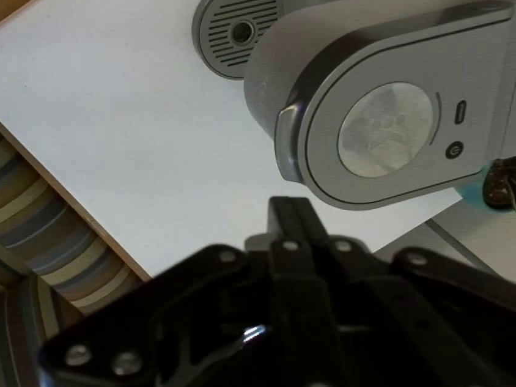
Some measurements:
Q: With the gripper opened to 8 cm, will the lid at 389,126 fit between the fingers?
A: yes
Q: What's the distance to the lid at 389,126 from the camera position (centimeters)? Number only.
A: 26.5
